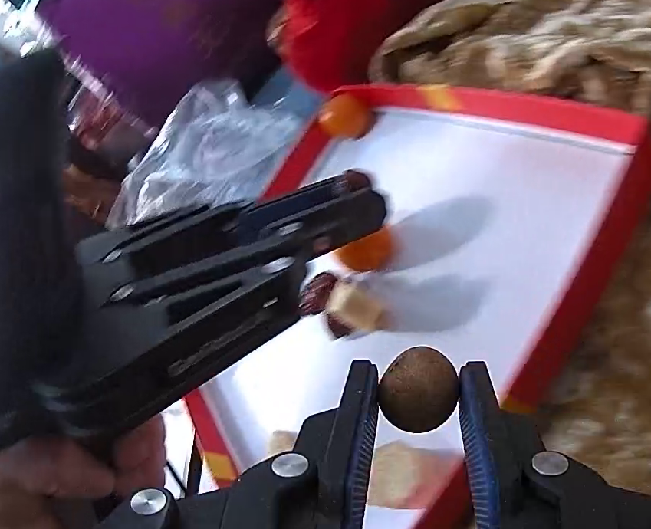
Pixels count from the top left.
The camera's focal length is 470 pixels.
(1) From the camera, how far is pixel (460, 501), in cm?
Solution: It's 15.7 centimeters away.
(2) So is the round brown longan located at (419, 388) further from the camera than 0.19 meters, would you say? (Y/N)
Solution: N.
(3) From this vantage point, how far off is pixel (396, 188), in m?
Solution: Roughly 0.283 meters from the viewpoint.
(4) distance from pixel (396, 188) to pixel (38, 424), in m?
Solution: 0.230 meters
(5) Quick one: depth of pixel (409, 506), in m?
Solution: Somewhere near 0.168 meters.
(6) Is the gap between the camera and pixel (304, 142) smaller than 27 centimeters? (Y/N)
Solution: N.
